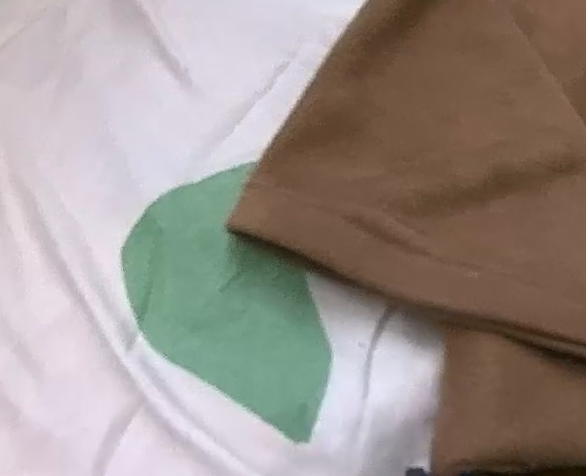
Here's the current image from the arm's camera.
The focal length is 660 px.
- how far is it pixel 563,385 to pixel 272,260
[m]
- Roughly 0.080 meters.
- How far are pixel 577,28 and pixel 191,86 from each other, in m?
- Just about 0.154 meters.
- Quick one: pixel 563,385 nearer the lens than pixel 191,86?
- Yes.
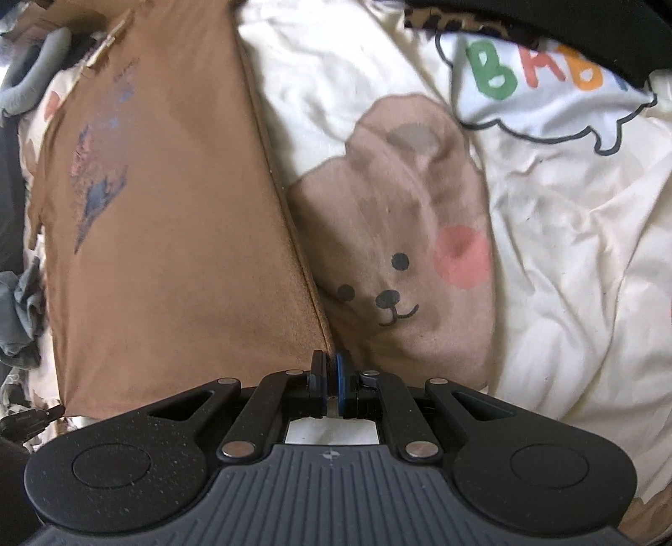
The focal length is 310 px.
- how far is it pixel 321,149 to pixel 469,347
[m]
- Roughly 0.159 meters.
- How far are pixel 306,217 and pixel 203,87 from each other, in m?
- Just about 0.178 meters.
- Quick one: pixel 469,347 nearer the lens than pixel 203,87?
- Yes.
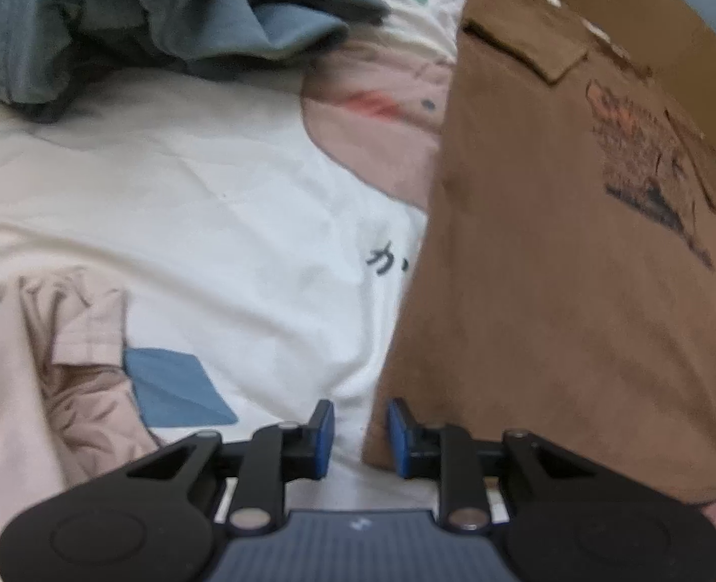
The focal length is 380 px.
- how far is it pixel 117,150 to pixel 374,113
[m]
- Roughly 0.164 meters.
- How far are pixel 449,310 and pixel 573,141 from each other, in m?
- Just about 0.223 meters.
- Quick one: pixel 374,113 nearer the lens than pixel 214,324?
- No.
